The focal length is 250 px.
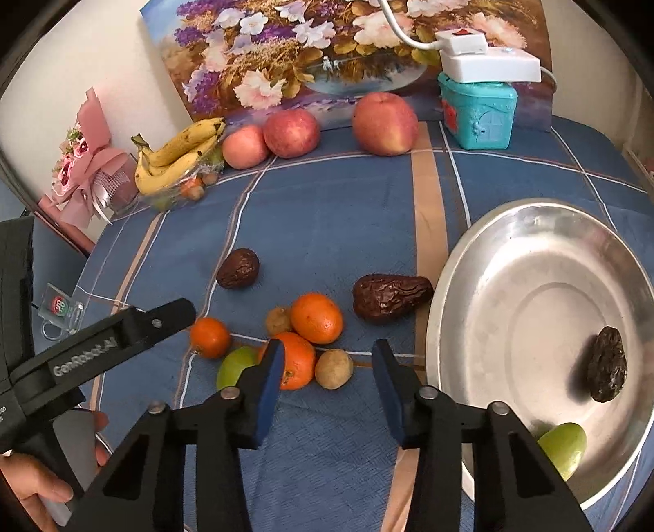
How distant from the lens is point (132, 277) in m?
0.31

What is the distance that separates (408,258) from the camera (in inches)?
7.26

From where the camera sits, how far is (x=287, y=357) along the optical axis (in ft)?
0.49

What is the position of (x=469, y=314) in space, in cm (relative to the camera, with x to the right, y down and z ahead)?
(9.7, 2.2, 14.8)

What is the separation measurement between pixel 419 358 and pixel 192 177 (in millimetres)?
355

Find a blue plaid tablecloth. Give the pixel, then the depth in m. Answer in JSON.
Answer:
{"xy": [327, 229], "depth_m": 0.223}

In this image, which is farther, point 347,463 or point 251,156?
point 251,156

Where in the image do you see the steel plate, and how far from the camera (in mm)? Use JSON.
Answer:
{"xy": [470, 287], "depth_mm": 150}

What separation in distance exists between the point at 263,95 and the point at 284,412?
0.40m

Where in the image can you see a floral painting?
(327, 49)

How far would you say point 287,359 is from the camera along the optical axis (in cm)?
15.0

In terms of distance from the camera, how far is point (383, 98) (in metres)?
0.21

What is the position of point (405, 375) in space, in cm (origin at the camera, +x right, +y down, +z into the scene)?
(3.0, 3.5, 8.5)

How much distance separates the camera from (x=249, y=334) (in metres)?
0.20

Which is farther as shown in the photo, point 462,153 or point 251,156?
point 251,156

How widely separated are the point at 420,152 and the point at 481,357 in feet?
0.72

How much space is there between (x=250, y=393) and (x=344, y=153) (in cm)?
28.4

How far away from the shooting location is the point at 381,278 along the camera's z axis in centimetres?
16.1

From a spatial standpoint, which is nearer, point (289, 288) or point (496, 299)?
point (496, 299)

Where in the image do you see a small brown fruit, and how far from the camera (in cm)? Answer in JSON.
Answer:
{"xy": [334, 368], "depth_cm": 14.8}

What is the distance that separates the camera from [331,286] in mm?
197
